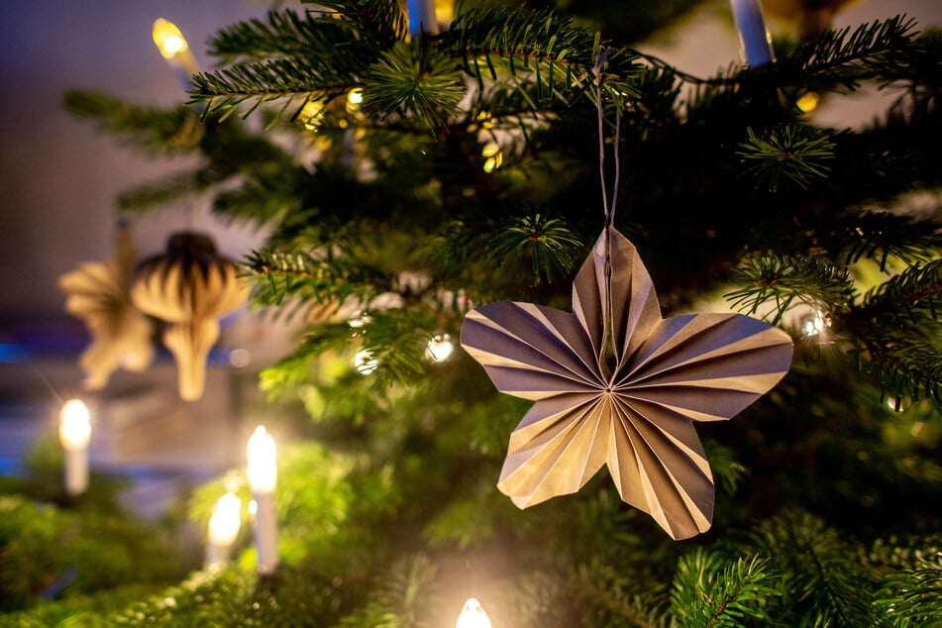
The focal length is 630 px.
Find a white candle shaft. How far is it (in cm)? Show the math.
Position in the image: (265, 532)
Opposite edges: (263, 492), (267, 573)
Size in the image = √((267 − 263)² + (573 − 492)²) = 81 px
True size ≈ 5.4 cm
Depth = focal length × true size ÷ size in the image = 630 × 5.4 ÷ 81 = 42.0 cm
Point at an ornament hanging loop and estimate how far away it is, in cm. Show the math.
Position in the image: (600, 109)
Opposite edges: (602, 46), (610, 226)
Size in the image = √((610 − 602)² + (226 − 46)²) = 180 px
True size ≈ 7.3 cm
Depth = focal length × true size ÷ size in the image = 630 × 7.3 ÷ 180 = 25.6 cm
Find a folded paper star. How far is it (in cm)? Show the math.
Position in the image: (622, 387)
Opposite edges: (462, 343), (747, 405)
Size in the image = √((747 − 462)² + (405 − 343)²) = 292 px
True size ≈ 12.2 cm
Depth = focal length × true size ÷ size in the image = 630 × 12.2 ÷ 292 = 26.3 cm
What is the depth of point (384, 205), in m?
0.391
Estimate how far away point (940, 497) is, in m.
0.435
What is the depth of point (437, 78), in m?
0.251
